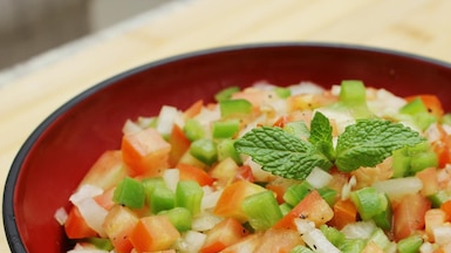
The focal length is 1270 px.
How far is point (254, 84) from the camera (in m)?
0.433
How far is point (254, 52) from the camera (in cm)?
42.8
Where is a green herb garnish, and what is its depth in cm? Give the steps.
Location: (321, 145)
Opposite edges: (237, 150), (422, 138)
Size in the image = sqrt((422 - 237)^2 + (150 - 138)^2) = 185 px
True size: about 5.2 cm
Depth = focal length * true size / size in the image = 1270 * 5.2 / 185 = 35.7 cm
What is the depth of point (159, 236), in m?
0.352
